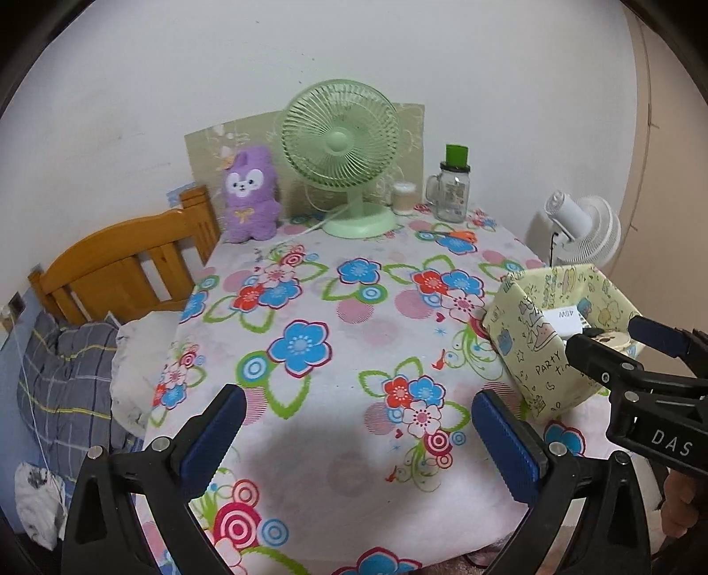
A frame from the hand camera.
point (269, 335)/point (515, 316) farther from lens - Point (269, 335).
point (540, 134) vs point (241, 519) closest - Point (241, 519).
point (308, 125) depth from viewpoint - 37 centimeters.
point (135, 311) depth from viewpoint - 71 centimeters.
point (537, 282) observed depth - 29 centimeters.
